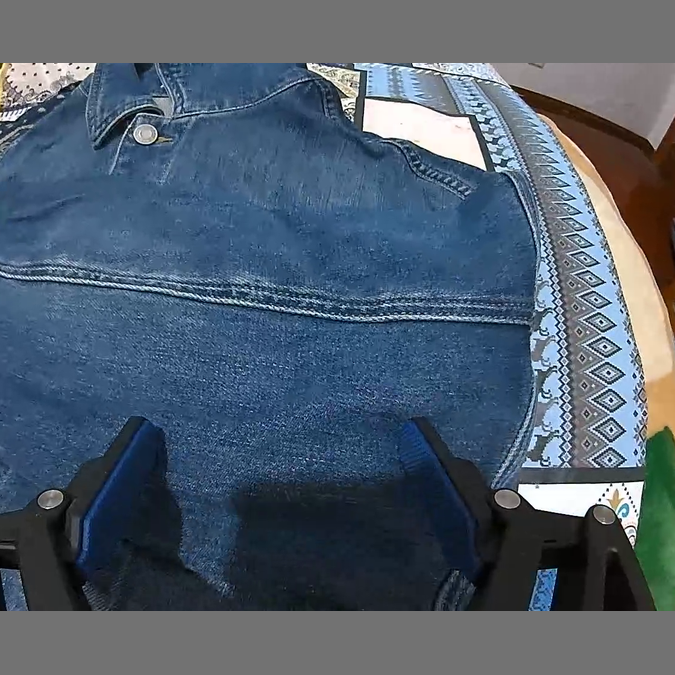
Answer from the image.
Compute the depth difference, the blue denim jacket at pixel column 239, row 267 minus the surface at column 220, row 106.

-50 millimeters

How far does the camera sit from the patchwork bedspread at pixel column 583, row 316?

174 millimeters

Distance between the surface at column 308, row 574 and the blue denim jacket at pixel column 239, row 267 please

125 millimeters

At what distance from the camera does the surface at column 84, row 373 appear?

133 millimeters

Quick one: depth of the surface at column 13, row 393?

122 millimeters

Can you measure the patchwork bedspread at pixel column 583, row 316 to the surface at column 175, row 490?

212 millimeters

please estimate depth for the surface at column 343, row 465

123 millimeters

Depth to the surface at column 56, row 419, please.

121 millimeters

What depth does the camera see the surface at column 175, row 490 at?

114 millimeters

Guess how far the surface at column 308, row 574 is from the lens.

104 millimeters

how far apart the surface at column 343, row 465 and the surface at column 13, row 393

150 millimeters

